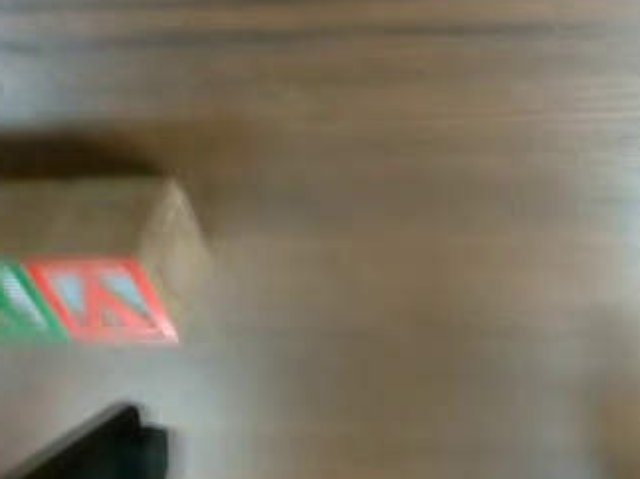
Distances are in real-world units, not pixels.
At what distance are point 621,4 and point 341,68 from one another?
0.06 meters

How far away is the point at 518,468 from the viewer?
0.865ft

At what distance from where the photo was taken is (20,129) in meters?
0.17

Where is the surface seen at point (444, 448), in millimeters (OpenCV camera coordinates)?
(51, 84, 259)

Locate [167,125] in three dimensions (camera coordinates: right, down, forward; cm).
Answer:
(-3.7, -2.8, 16.0)

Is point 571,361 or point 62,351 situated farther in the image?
point 62,351

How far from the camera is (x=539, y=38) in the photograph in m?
0.13

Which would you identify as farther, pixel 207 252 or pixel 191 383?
pixel 191 383

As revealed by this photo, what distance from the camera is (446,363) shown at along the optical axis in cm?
21.7

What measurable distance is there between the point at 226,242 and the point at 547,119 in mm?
95

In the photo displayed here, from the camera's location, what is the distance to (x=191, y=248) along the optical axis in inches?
7.18

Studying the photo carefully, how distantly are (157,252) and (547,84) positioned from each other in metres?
0.10

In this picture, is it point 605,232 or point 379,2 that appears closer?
point 379,2

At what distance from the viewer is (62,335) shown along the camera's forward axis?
17.8 centimetres

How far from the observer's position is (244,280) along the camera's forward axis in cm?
20.0

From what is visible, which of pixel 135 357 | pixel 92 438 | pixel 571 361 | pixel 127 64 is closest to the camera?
pixel 92 438

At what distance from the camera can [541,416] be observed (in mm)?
233

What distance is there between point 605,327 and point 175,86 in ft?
0.47

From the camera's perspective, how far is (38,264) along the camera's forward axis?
158mm

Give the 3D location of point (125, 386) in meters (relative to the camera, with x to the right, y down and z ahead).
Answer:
(-0.073, 0.056, 0.256)

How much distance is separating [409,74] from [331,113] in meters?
0.02

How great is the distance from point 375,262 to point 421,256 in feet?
0.04

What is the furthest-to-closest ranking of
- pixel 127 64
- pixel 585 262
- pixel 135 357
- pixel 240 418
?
pixel 240 418 > pixel 135 357 > pixel 585 262 > pixel 127 64
